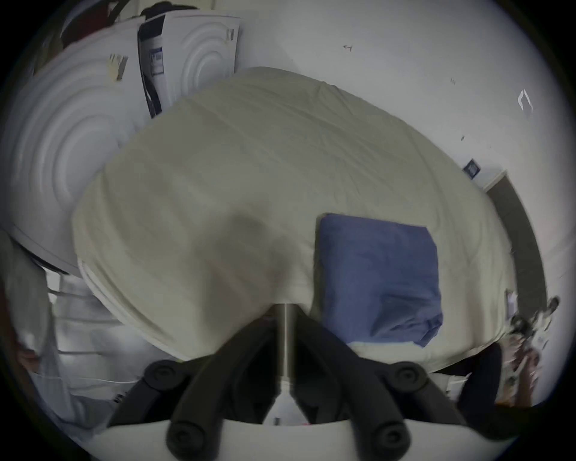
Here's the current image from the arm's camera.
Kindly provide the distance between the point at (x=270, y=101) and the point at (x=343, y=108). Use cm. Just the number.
24

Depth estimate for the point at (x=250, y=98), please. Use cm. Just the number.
39

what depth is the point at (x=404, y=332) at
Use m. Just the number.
0.19

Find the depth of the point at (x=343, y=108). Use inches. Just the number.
18

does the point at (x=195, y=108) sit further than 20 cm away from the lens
Yes

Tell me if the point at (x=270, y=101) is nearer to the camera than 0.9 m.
Yes

